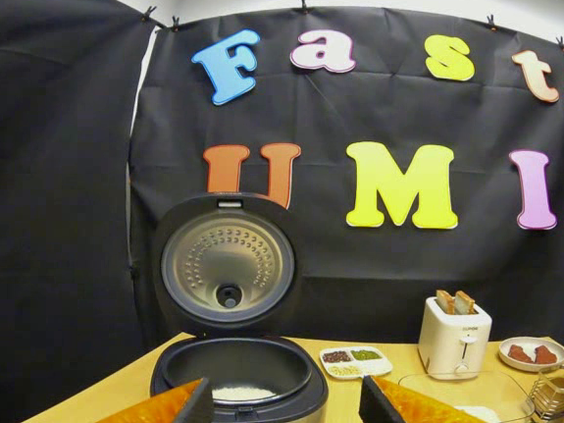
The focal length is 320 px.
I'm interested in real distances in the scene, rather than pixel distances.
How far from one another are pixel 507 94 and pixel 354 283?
864 mm

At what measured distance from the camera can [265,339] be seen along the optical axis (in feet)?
1.395

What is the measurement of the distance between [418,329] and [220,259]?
2.154 feet

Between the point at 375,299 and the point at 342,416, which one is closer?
the point at 342,416

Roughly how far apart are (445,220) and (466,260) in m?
0.143

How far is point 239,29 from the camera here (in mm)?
1021

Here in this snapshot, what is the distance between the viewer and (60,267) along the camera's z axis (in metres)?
0.711

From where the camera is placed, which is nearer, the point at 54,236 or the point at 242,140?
the point at 54,236

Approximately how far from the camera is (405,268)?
80.7 cm

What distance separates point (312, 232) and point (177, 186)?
45.5cm

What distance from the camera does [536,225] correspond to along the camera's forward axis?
2.294 ft

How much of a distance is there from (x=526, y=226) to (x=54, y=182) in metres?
1.358

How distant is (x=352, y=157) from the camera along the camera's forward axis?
885 mm

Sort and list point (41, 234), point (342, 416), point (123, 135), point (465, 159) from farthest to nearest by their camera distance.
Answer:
point (123, 135) > point (465, 159) > point (41, 234) > point (342, 416)

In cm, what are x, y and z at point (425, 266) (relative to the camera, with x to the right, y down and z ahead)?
(39.9, 16.5, 79.4)

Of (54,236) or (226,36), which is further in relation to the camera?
(226,36)

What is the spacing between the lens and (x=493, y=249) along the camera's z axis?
737 mm

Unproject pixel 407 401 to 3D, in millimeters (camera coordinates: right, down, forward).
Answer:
(52, 88, 99)

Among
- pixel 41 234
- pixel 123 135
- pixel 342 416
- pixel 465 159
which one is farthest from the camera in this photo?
pixel 123 135

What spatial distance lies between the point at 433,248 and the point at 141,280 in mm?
918

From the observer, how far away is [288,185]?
0.913 m

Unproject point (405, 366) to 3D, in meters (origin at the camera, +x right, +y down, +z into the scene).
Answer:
(0.274, 0.382, 0.572)

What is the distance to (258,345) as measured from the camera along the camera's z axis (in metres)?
0.417
